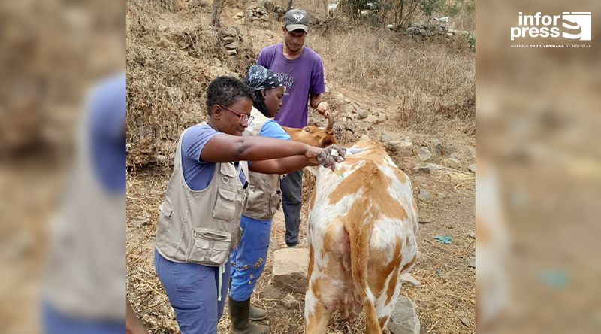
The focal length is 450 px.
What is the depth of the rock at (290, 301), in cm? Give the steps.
Edges: (285, 295), (299, 308)
Actual size ≈ 17.7 cm
Apparent size = √((299 − 285)² + (308 − 295)²) = 19 px
Distance from the camera = focal length × actual size / apparent size = 450 × 17.7 / 19 = 419.2 cm
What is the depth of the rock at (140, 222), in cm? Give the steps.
Edges: (131, 220), (148, 222)
Actual size ≈ 19.7 cm
Apparent size = √((148 − 131)² + (222 − 220)²) = 17 px
Distance from the camera = focal length × actual size / apparent size = 450 × 19.7 / 17 = 521.5 cm
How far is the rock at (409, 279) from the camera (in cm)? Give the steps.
Edges: (403, 273), (419, 287)
Actual size ≈ 22.0 cm
Apparent size = √((419 − 403)² + (287 − 273)²) = 21 px
Distance from the camera = focal length × actual size / apparent size = 450 × 22.0 / 21 = 471.4 cm
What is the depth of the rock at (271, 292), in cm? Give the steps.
Edges: (261, 292), (281, 293)
Actual size ≈ 19.7 cm
Apparent size = √((281 − 261)² + (293 − 292)²) = 20 px
Distance from the camera = focal length × actual size / apparent size = 450 × 19.7 / 20 = 443.2 cm
